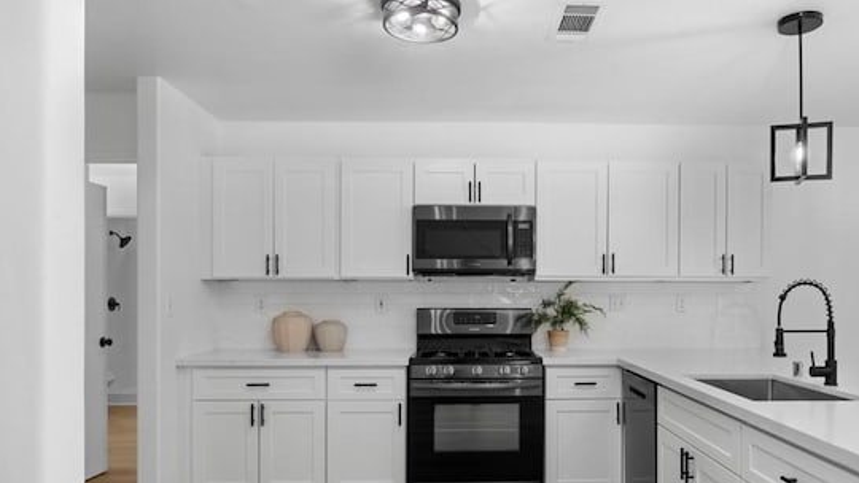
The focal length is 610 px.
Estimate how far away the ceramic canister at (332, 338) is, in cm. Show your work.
Edges: (313, 336), (347, 336)
Physical size ≈ 23.0 cm
Size in pixels = 347 - 313 = 34 px
Depth = focal length × physical size / size in pixels = 610 × 23.0 / 34 = 412.6 cm
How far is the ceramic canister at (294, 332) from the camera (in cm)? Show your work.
Edges: (292, 310), (292, 354)
Physical size ≈ 28.3 cm
Size in pixels = 354 - 310 = 44 px
Depth = focal length × physical size / size in pixels = 610 × 28.3 / 44 = 392.3 cm
